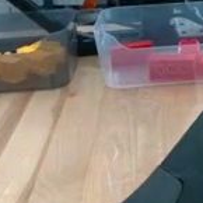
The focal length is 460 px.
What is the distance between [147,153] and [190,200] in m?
0.38

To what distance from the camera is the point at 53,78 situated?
24.08 inches

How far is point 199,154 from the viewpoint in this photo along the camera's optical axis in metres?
0.08

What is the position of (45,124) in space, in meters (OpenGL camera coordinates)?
(-0.060, -0.024, -0.528)

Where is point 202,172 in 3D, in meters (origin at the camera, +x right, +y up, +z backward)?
(0.016, -0.011, -0.072)

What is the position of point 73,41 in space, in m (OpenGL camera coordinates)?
(-0.037, 0.085, -0.644)

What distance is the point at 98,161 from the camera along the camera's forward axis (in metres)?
0.44

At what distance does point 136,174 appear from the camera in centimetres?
41.2

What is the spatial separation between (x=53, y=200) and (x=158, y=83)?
0.772 ft

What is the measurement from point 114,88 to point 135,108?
6.7 centimetres

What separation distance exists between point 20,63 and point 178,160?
0.55m

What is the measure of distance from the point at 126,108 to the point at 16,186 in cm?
16.6

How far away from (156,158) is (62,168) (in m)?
0.09

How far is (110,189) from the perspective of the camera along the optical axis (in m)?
0.40

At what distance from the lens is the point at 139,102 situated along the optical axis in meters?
0.55

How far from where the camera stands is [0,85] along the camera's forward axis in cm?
62.1

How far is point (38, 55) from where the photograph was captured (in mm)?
602

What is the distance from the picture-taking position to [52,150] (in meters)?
0.47
